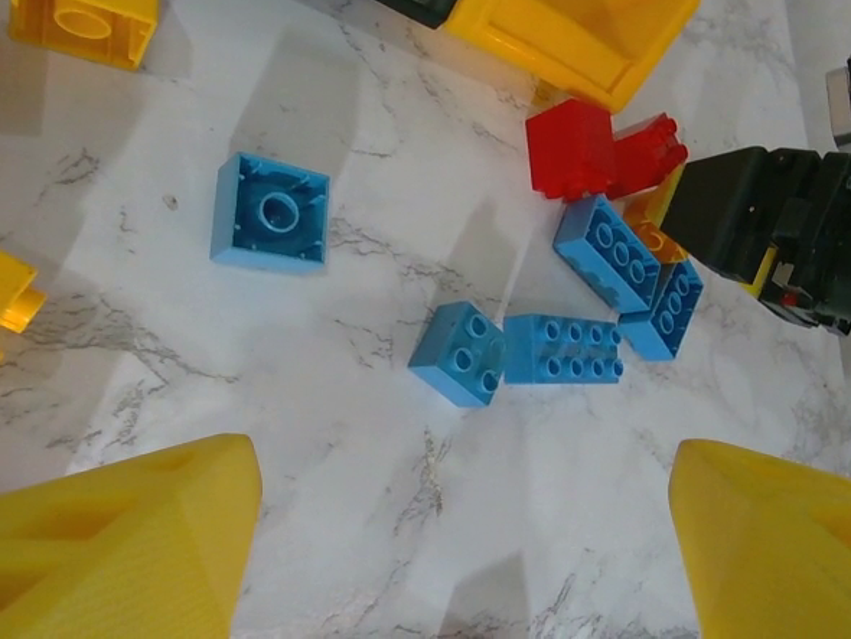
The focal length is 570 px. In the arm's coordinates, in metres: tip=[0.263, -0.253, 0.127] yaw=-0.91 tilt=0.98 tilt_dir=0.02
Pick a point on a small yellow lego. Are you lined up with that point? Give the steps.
Small yellow lego: at (84, 0)
Going straight down, the gripper lands at: (228, 437)
Error right in the picture ≈ -0.059 m
Error up in the picture ≈ 0.112 m
Picture right, in the arm's axes = (cos(yaw), sin(yaw)) = (cos(-0.91), sin(-0.91)) = (0.614, -0.790)
Picture up, in the arm's axes = (-sin(yaw), cos(yaw)) = (0.790, 0.614)
Move = error right × picture right + error up × picture up = -0.059 × (0.614, -0.790) + 0.112 × (0.790, 0.614) = (0.052, 0.115) m
Target = tip + move = (0.263, -0.253) + (0.052, 0.115) = (0.315, -0.138) m
Length of the move = √(0.052² + 0.115²) = 0.126 m
Lined up (within 0.02 m)? 0.126 ≥ 0.02, so no
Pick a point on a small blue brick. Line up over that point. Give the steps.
Small blue brick: at (459, 354)
Going straight down, the gripper lands at: (228, 437)
Error right in the picture ≈ 0.078 m
Error up in the picture ≈ 0.032 m
Picture right, in the arm's axes = (cos(yaw), sin(yaw)) = (cos(-0.91), sin(-0.91)) = (0.614, -0.790)
Picture up, in the arm's axes = (-sin(yaw), cos(yaw)) = (0.790, 0.614)
Move = error right × picture right + error up × picture up = 0.078 × (0.614, -0.790) + 0.032 × (0.790, 0.614) = (0.073, -0.042) m
Target = tip + move = (0.263, -0.253) + (0.073, -0.042) = (0.336, -0.295) m
Length of the move = √(0.073² + (-0.042)²) = 0.084 m
Lined up already (within 0.02 m)? 0.084 ≥ 0.02, so no
